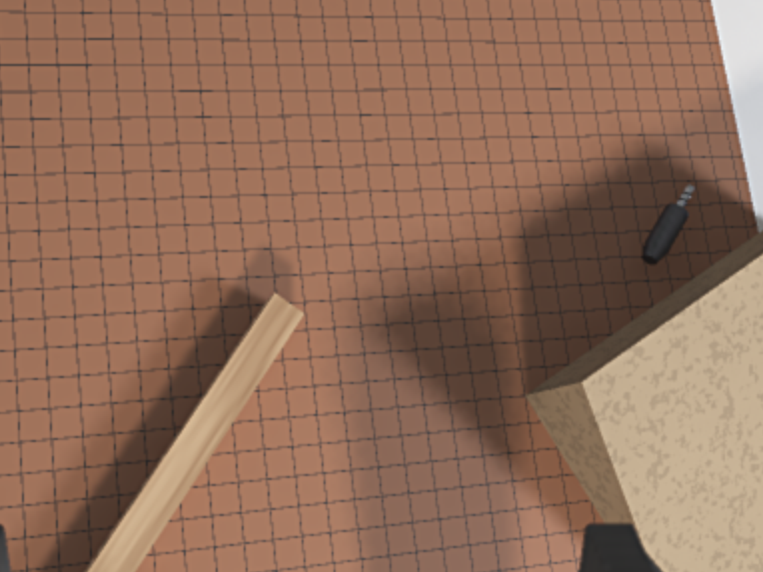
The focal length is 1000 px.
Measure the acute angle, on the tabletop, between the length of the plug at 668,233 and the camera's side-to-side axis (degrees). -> 57°
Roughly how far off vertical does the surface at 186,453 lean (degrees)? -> 89°
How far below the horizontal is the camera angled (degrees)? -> 67°
